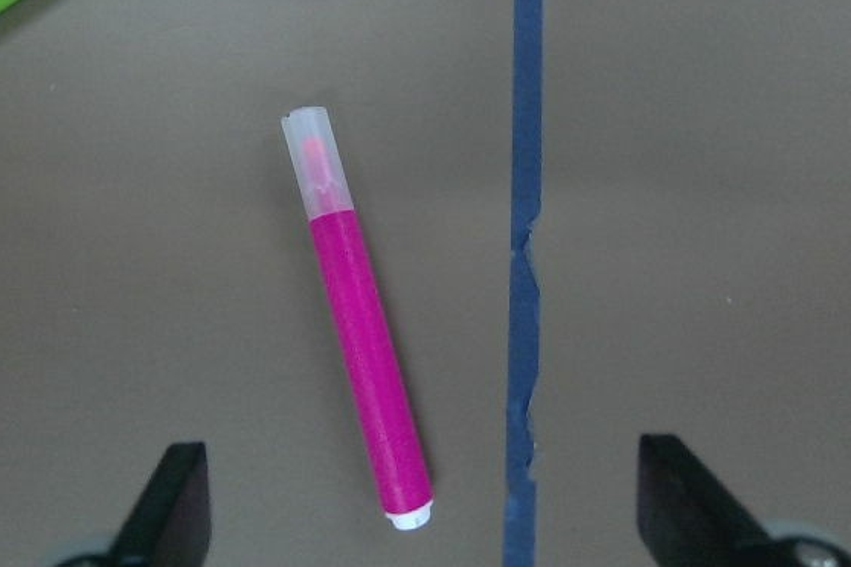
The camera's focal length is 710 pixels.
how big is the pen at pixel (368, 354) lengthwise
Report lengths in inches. 5.3 inches
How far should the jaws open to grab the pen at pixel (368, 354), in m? 0.015 metres
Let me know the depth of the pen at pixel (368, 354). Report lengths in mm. 219 millimetres
